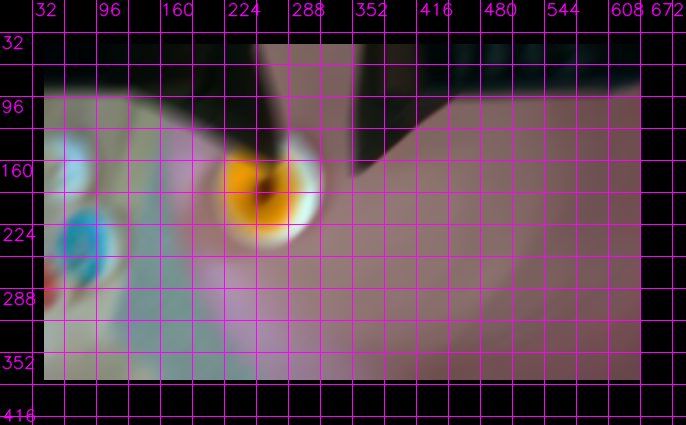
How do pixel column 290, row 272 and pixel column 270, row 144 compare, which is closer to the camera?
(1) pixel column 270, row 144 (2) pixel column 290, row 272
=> (1) pixel column 270, row 144
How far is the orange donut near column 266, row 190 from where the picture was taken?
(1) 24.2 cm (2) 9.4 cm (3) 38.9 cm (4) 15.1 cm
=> (4) 15.1 cm
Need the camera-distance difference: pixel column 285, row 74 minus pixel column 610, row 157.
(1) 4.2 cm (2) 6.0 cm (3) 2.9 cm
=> (1) 4.2 cm
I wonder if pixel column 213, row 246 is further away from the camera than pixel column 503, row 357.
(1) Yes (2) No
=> (1) Yes
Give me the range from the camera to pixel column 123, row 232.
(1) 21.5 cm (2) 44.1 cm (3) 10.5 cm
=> (1) 21.5 cm
